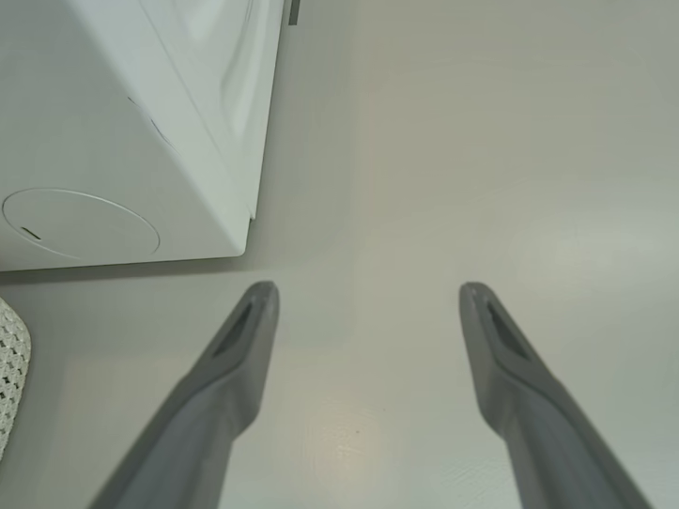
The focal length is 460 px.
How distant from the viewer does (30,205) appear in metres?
0.339

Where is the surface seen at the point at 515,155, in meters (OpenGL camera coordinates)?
(0.176, 0.100, -0.474)

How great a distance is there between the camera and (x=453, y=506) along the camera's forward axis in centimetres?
30.3

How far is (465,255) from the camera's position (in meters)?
0.415

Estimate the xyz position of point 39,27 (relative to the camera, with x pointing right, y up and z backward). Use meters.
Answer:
(-0.143, 0.107, -0.224)

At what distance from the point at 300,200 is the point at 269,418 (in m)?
0.224

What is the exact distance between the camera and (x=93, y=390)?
0.392m

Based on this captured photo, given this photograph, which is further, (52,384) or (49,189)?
(52,384)

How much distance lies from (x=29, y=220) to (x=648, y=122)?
1.895ft

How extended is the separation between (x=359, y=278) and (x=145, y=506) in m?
0.362

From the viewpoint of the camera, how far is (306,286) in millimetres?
421

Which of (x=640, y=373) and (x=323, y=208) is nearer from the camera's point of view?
(x=640, y=373)

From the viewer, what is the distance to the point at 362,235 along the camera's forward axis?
1.458 feet

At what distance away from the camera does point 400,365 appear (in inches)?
14.38

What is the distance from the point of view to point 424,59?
581mm

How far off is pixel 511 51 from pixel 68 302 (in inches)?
22.31

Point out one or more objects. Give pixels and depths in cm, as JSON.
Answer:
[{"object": "washing machine", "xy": [124, 104], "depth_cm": 26.3}]

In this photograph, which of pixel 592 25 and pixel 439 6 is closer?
pixel 592 25
